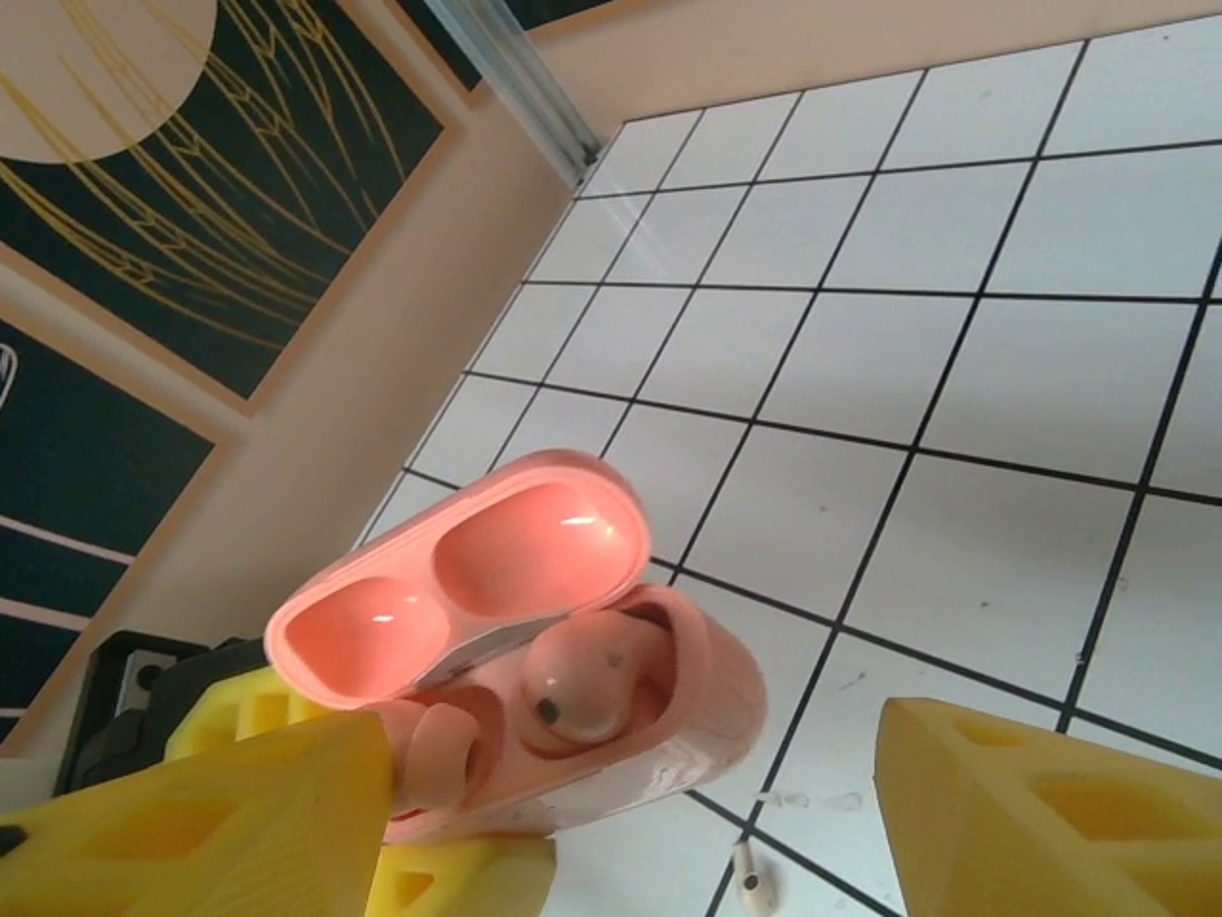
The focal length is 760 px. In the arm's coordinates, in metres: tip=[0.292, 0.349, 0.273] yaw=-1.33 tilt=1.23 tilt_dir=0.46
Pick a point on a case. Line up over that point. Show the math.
Case: at (716, 717)
Where the gripper would land: (627, 744)
Error right in the image ≈ 0.011 m
Error up in the image ≈ 0.001 m
Image right, in the arm's axes = (cos(yaw), sin(yaw)) = (cos(-1.33), sin(-1.33)) = (0.238, -0.971)
Image up, in the arm's axes = (-sin(yaw), cos(yaw)) = (0.971, 0.238)
Move = error right · image right + error up · image up = 0.011 · (0.238, -0.971) + 0.001 · (0.971, 0.238) = (0.004, -0.010) m
Target = tip + move = (0.292, 0.349) + (0.004, -0.010) = (0.296, 0.339) m
Distance to move = √(0.004² + (-0.010)²) = 0.011 m
Lined up before the move (within 0.02 m)? 0.011 < 0.02, so yes
